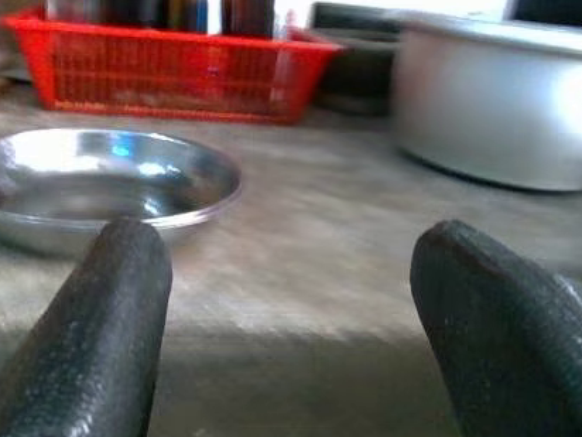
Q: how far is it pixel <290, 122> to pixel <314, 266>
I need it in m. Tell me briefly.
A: Somewhere around 0.305 m.
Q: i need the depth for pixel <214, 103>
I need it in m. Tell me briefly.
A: 0.550 m or so.
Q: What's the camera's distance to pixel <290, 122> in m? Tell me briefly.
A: I'd estimate 0.579 m.
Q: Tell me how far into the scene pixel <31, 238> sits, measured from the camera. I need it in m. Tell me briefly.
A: That's 0.255 m.
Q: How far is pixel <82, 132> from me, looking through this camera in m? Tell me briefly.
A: Looks like 0.356 m.
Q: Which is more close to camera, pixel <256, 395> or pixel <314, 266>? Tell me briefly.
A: I'd say pixel <256, 395>.
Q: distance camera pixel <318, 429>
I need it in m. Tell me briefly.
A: Approximately 0.263 m.
